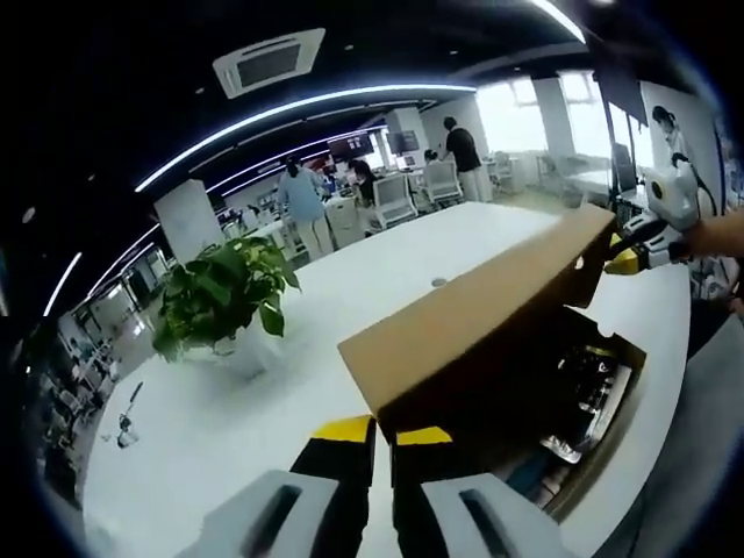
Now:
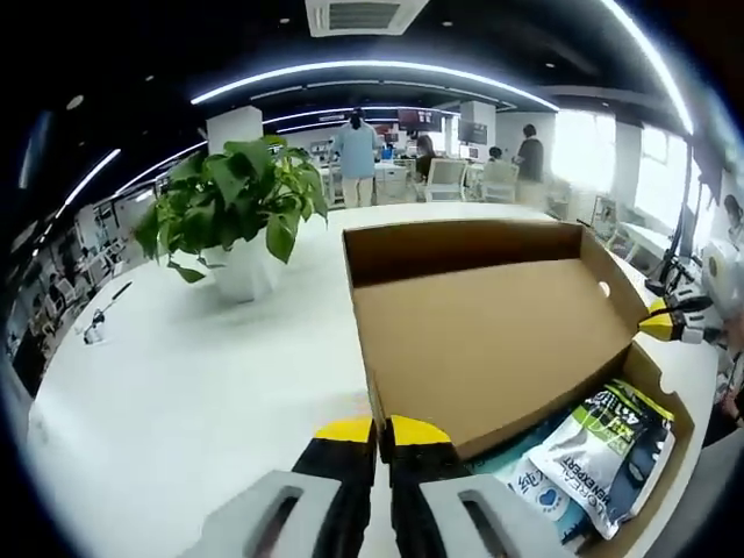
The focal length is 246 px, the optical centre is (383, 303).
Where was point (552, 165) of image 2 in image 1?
[488, 143]
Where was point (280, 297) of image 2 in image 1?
[284, 360]
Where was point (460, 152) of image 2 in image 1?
[398, 164]
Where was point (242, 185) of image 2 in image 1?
[230, 290]
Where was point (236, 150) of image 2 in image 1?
[213, 261]
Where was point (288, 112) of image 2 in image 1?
[227, 174]
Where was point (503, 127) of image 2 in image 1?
[431, 124]
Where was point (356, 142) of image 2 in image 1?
[298, 188]
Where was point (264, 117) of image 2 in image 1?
[206, 186]
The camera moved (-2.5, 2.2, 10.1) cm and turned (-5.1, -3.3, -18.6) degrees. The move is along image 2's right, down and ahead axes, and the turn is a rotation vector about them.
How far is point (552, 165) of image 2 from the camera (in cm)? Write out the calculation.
In image 1: (488, 143)
Lens distortion: too large to triangulate
Depth by eye ≈ 335.6 cm
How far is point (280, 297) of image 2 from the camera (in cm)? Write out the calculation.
In image 1: (284, 360)
Lens distortion: too large to triangulate
Depth by eye ≈ 42.6 cm
